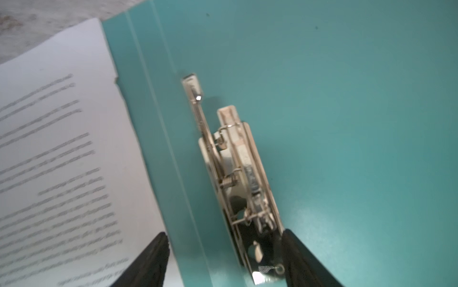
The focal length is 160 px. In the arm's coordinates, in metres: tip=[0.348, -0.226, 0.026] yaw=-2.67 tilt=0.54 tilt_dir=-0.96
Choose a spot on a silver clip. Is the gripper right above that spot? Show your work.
Silver clip: at (228, 147)
Where the gripper would land: (224, 230)
Gap right in the picture ≈ 0.004 m
Gap up in the picture ≈ 0.051 m
Picture right, in the arm's axes = (cos(yaw), sin(yaw)) = (cos(-2.67), sin(-2.67)) = (-0.891, -0.454)
Picture up, in the arm's axes = (-sin(yaw), cos(yaw)) = (0.454, -0.891)
Move = gap right × picture right + gap up × picture up = 0.004 × (-0.891, -0.454) + 0.051 × (0.454, -0.891) = (0.020, -0.047) m
Target = tip + move = (0.348, -0.226) + (0.020, -0.047) = (0.368, -0.273) m
Length of the move = √(0.020² + (-0.047)²) = 0.051 m
Lined up (within 0.02 m)? 0.051 ≥ 0.02, so no
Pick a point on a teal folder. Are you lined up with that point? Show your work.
Teal folder: at (337, 76)
Where the gripper would land: (224, 230)
Gap right in the picture ≈ 0.076 m
Gap up in the picture ≈ 0.094 m
Picture right, in the arm's axes = (cos(yaw), sin(yaw)) = (cos(-2.67), sin(-2.67)) = (-0.891, -0.454)
Picture up, in the arm's axes = (-sin(yaw), cos(yaw)) = (0.454, -0.891)
Move = gap right × picture right + gap up × picture up = 0.076 × (-0.891, -0.454) + 0.094 × (0.454, -0.891) = (-0.025, -0.118) m
Target = tip + move = (0.348, -0.226) + (-0.025, -0.118) = (0.323, -0.344) m
Length of the move = √((-0.025)² + (-0.118)²) = 0.121 m
Lined up (within 0.02 m)? 0.121 ≥ 0.02, so no
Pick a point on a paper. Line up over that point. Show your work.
Paper: at (81, 219)
Where the gripper would land: (224, 230)
Gap right in the picture ≈ -0.107 m
Gap up in the picture ≈ 0.003 m
Picture right, in the arm's axes = (cos(yaw), sin(yaw)) = (cos(-2.67), sin(-2.67)) = (-0.891, -0.454)
Picture up, in the arm's axes = (-sin(yaw), cos(yaw)) = (0.454, -0.891)
Move = gap right × picture right + gap up × picture up = -0.107 × (-0.891, -0.454) + 0.003 × (0.454, -0.891) = (0.097, 0.046) m
Target = tip + move = (0.348, -0.226) + (0.097, 0.046) = (0.445, -0.180) m
Length of the move = √(0.097² + 0.046²) = 0.107 m
Already lined up (within 0.02 m)? 0.107 ≥ 0.02, so no
